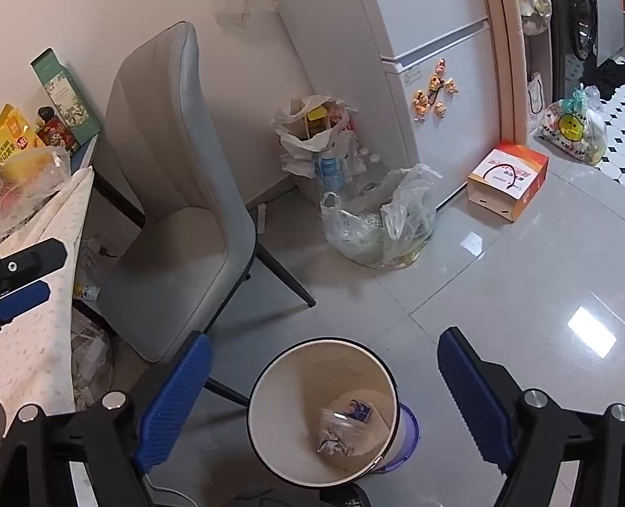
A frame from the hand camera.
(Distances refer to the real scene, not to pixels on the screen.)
### I want to know how far the spot at pixel (510, 197) is from the spot at pixel (545, 144).
around 47.4 cm

### Estimate the distance that separates the spot at pixel (239, 364) and the spot at pixel (247, 50).
around 107.1 cm

### How far into the scene is the spot at pixel (67, 139), counting from the camera?
around 80.5 cm

### Determine whether the spot at pixel (239, 364) is located at a distance greater than 200 cm from the camera. Answer yes or no.
no

### From the camera, how far is the spot at pixel (510, 197)?
around 91.9 cm

### What distance separates the spot at pixel (361, 144) from the camera?
around 106.6 cm

### What is the direct line distance between the spot at pixel (323, 469) and the spot at pixel (361, 144)?
around 94.4 cm

